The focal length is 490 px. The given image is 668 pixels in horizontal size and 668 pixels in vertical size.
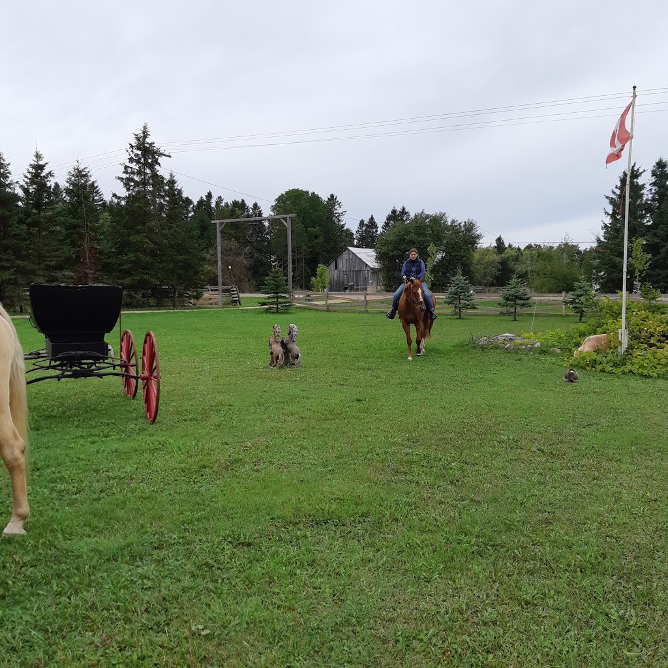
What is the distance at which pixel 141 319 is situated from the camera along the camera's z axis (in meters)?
21.2

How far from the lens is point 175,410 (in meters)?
6.13

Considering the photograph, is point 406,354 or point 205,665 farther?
point 406,354

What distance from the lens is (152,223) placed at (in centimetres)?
2909

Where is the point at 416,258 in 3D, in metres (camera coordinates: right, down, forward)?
(1.83, -1.69, 10.97)

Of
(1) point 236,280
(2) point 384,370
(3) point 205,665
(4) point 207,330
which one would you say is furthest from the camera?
(1) point 236,280

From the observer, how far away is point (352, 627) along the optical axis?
7.33 ft

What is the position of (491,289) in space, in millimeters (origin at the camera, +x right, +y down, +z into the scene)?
(12072, -3374, 37906)

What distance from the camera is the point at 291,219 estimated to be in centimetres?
5731

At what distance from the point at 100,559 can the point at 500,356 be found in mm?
9227

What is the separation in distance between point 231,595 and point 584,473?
9.95 ft

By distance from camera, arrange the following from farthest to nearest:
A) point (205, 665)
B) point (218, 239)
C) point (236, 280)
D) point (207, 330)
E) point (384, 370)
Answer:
point (236, 280) → point (218, 239) → point (207, 330) → point (384, 370) → point (205, 665)

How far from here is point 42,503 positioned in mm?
3494

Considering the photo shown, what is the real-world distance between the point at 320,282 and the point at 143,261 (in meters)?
22.1

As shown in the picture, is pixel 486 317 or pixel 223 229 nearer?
pixel 486 317

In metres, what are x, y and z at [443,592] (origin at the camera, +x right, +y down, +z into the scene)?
(0.55, 1.30, 2.49)

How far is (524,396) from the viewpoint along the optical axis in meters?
6.92

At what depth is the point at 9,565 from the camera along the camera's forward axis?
2701mm

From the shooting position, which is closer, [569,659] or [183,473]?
[569,659]

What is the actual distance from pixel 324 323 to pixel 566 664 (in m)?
17.2

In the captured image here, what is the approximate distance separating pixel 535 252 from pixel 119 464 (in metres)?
41.3

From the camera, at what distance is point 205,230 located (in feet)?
179

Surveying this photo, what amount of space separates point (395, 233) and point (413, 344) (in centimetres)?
3150
